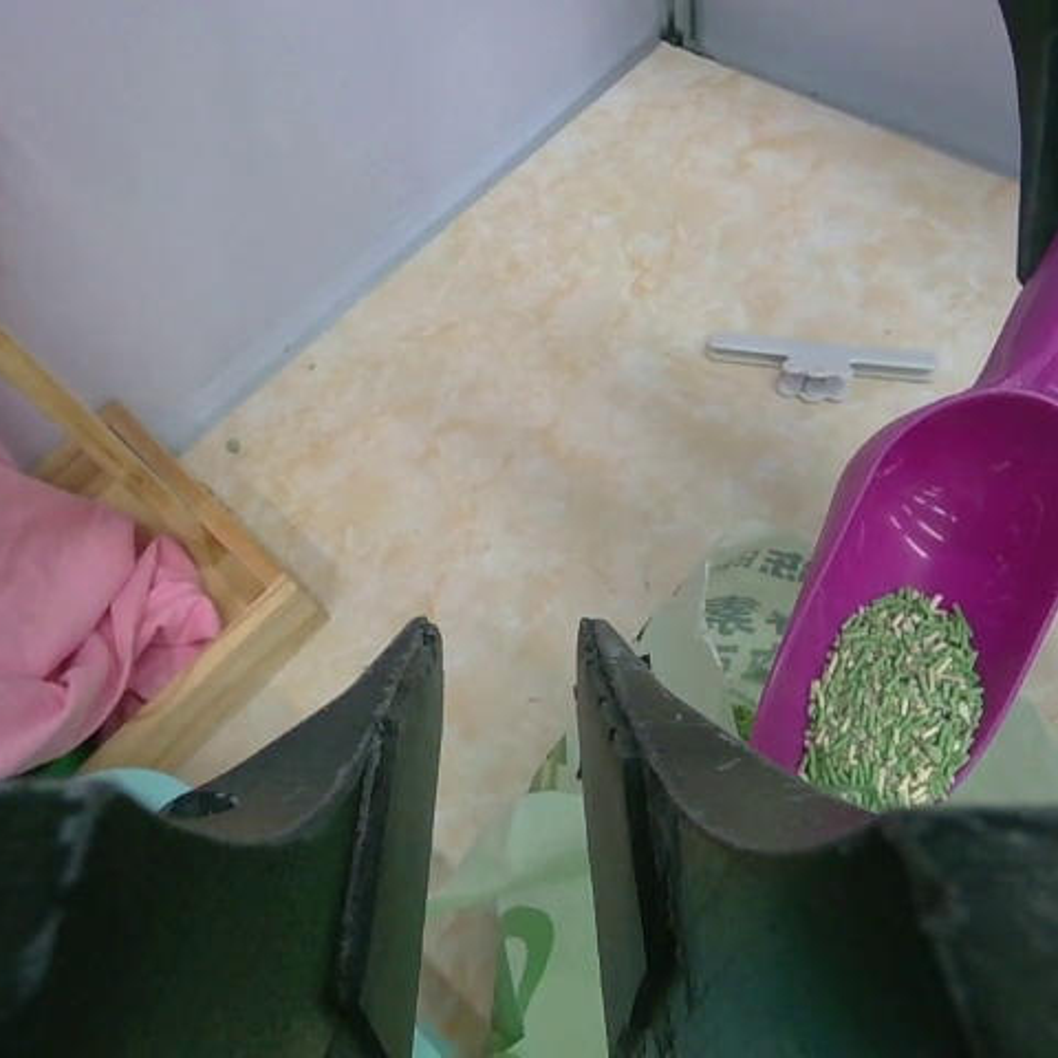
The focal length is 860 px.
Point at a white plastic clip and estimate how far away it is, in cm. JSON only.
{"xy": [818, 369], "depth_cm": 57.3}
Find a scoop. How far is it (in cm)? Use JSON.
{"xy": [966, 505], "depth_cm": 21.9}
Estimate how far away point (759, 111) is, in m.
0.718
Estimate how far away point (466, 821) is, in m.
0.495
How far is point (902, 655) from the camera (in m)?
0.223
